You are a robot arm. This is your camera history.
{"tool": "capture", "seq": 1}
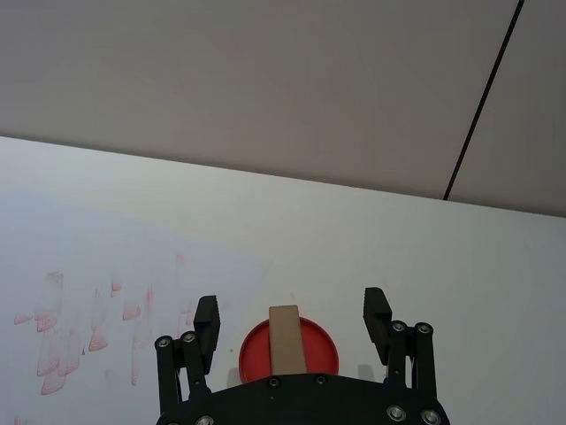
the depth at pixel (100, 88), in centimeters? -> 39.8
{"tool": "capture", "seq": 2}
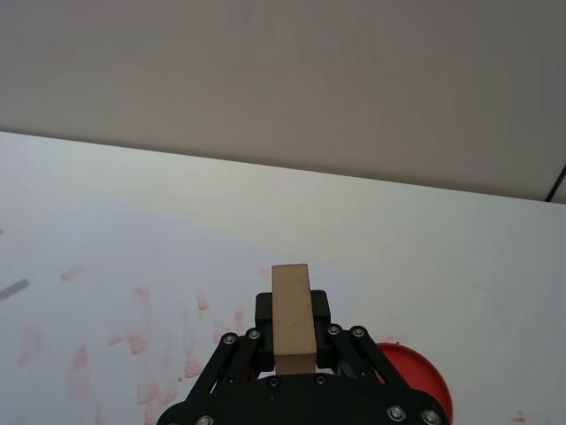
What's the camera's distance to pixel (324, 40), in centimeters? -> 30.2
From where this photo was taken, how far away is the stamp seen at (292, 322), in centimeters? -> 14.5
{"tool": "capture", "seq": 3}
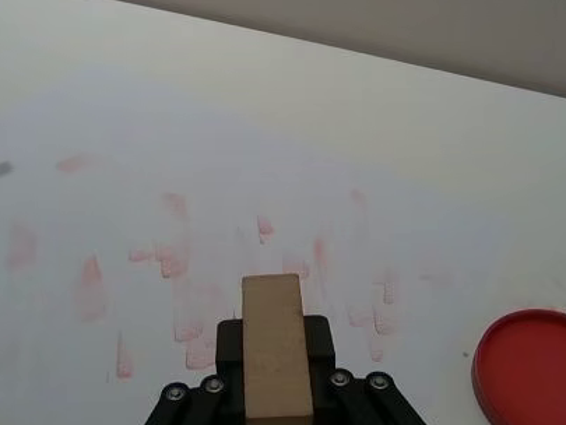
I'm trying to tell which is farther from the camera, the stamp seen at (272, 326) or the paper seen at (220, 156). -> paper
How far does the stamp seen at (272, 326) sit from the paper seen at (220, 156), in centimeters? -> 18.1
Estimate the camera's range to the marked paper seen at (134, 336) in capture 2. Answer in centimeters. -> 25.4
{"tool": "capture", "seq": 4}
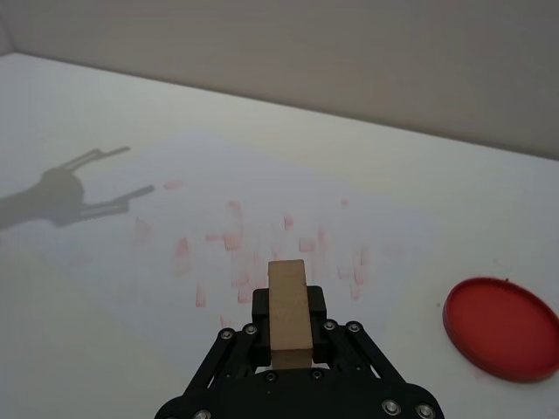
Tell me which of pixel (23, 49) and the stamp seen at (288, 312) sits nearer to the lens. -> stamp seen at (288, 312)
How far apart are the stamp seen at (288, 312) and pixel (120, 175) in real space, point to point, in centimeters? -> 28.0
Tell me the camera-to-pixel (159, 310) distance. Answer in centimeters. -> 25.0
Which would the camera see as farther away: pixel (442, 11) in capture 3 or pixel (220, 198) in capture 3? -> pixel (442, 11) in capture 3
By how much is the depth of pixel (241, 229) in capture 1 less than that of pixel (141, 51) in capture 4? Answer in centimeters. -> 18.1
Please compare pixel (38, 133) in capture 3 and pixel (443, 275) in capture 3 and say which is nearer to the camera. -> pixel (443, 275) in capture 3
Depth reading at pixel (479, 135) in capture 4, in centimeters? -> 35.9
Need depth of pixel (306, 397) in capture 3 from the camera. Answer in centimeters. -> 14.1
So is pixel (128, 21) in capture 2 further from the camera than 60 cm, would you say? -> no
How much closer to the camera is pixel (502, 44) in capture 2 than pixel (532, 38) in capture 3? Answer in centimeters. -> 9.0
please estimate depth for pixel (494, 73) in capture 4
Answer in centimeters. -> 32.1
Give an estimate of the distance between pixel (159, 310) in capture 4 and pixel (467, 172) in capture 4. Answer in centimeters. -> 29.9
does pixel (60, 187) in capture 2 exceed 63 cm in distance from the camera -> no
